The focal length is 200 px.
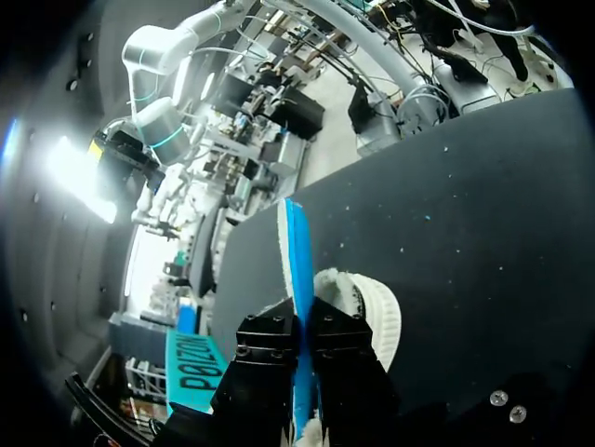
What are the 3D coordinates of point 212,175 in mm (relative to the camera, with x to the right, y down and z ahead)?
(-1718, -1014, 3354)

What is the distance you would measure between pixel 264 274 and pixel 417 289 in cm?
26.7

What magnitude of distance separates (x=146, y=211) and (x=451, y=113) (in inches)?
75.47

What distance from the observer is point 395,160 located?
181mm

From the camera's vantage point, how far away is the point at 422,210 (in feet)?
0.470

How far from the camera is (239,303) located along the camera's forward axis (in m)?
0.405

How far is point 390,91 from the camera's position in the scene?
121.5cm

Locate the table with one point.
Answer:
[483, 234]

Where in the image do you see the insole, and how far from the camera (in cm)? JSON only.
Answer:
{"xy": [295, 242], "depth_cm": 10.2}

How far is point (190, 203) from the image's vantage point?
3.641 metres

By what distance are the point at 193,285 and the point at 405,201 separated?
5.192 ft

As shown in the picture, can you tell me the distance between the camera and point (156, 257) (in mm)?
3827

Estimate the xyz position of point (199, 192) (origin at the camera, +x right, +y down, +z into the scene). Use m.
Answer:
(-2.197, -0.780, 3.711)

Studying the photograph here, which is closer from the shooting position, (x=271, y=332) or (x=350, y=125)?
(x=271, y=332)

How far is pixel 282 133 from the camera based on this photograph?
1.993 meters

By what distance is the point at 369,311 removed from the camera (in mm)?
108

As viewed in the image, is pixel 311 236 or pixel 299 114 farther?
pixel 299 114

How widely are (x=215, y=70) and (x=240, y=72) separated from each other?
3.317 ft

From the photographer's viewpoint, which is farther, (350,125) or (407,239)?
(350,125)
